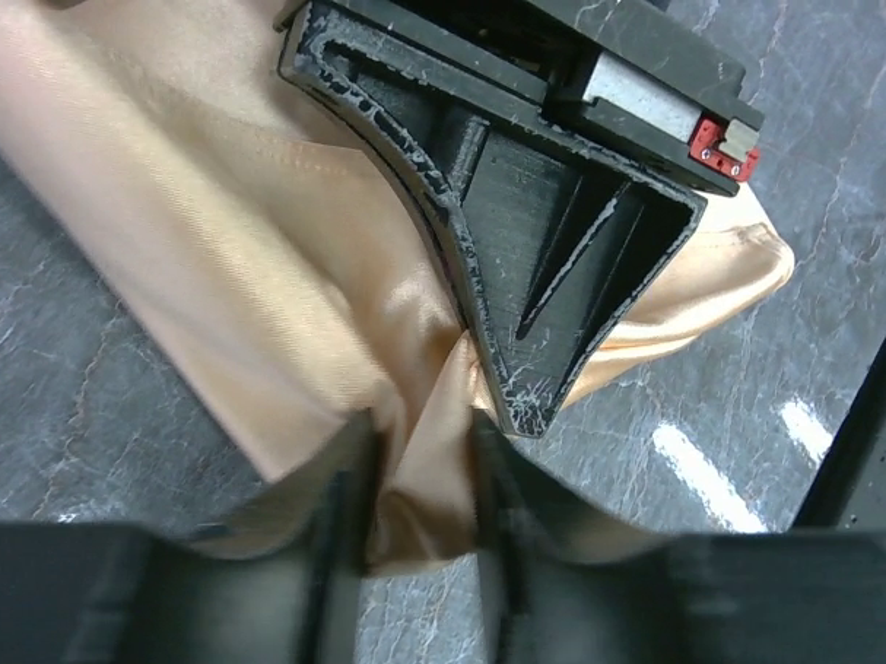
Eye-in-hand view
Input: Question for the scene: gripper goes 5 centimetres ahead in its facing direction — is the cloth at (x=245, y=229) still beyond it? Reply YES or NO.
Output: NO
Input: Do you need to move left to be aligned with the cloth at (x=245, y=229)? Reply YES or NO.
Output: YES
